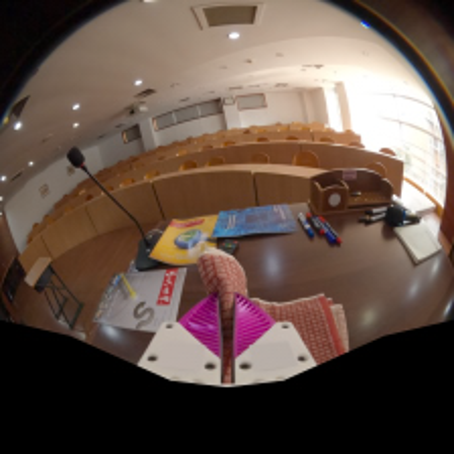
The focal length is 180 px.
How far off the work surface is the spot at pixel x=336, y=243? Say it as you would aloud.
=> Zero inches
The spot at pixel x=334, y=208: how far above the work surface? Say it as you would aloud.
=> One inch
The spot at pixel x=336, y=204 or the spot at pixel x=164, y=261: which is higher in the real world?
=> The spot at pixel x=336, y=204
